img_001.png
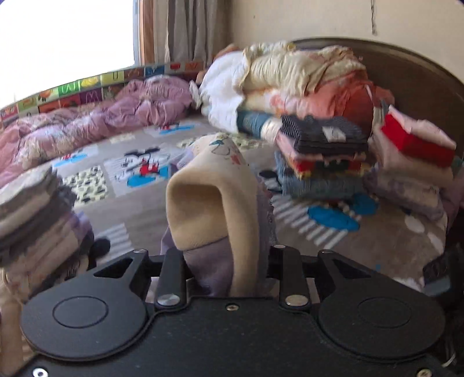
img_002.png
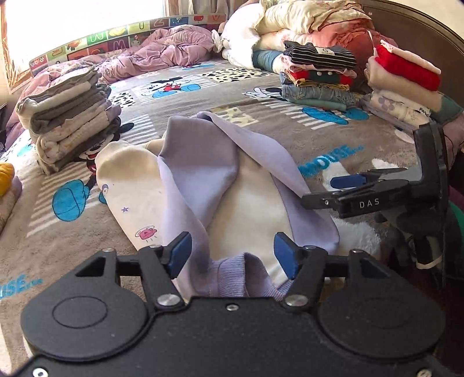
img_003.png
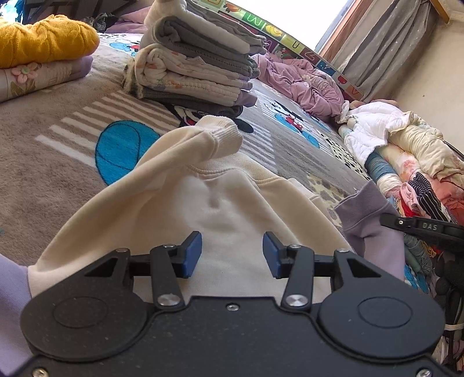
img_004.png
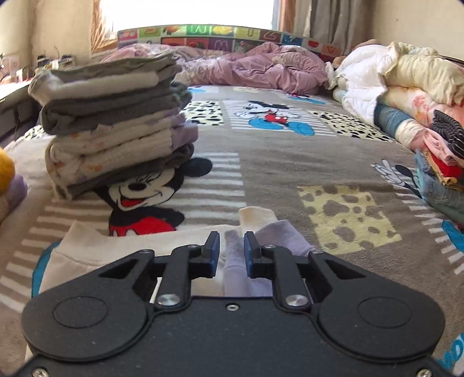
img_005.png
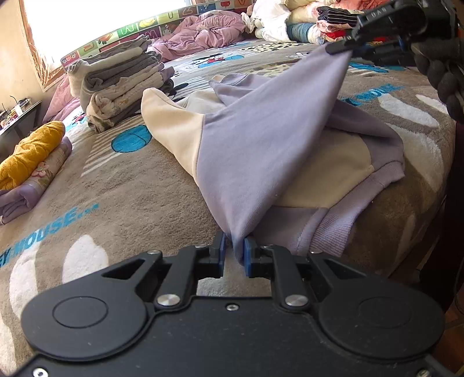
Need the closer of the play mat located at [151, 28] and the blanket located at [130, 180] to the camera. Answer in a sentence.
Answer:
Weighing the play mat located at [151, 28] against the blanket located at [130, 180] for camera distance, the nearer is the blanket.
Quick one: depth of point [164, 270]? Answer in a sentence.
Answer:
Relative to the camera, point [164, 270] sits at a depth of 3.3 inches.
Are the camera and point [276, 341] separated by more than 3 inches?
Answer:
no
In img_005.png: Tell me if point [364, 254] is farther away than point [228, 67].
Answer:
no
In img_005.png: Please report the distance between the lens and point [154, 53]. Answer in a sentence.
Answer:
The distance between the lens and point [154, 53] is 19.8 inches.
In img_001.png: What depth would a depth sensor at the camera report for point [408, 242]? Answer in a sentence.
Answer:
The distance between the camera and point [408, 242] comes out to 13.9 inches.
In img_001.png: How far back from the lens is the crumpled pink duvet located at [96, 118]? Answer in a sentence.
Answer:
The scene depth at the crumpled pink duvet located at [96, 118] is 41.4 inches.
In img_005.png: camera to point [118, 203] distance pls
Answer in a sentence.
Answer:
As far as I can tell, point [118, 203] is 8.4 inches from the camera.
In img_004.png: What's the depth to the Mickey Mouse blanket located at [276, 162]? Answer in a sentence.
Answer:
The Mickey Mouse blanket located at [276, 162] has a depth from the camera of 14.7 inches.
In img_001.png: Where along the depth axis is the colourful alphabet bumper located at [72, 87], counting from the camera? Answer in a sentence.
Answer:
The distance between the camera and the colourful alphabet bumper located at [72, 87] comes out to 42.1 inches.
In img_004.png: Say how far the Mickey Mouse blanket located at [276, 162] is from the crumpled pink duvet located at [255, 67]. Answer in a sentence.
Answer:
From the Mickey Mouse blanket located at [276, 162] to the crumpled pink duvet located at [255, 67] it is 41.2 inches.
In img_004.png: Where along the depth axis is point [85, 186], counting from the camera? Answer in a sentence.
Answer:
The distance between the lens and point [85, 186] is 10.3 inches.
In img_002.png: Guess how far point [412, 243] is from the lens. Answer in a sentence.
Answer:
The range from the camera to point [412, 243] is 7.1 inches.
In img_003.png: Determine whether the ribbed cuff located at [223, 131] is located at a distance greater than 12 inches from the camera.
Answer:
no
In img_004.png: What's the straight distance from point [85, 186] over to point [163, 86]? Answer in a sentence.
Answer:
The distance separating point [85, 186] and point [163, 86] is roughly 7.7 inches.
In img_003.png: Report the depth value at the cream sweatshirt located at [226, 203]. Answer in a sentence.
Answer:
The cream sweatshirt located at [226, 203] appears at a camera distance of 8.2 inches.
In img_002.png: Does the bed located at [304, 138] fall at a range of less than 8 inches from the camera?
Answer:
no
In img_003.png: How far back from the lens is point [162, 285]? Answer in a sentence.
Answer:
In camera coordinates, point [162, 285] has a depth of 2.6 inches.
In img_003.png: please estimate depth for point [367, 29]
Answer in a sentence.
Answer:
Point [367, 29] has a depth from the camera of 44.9 inches.
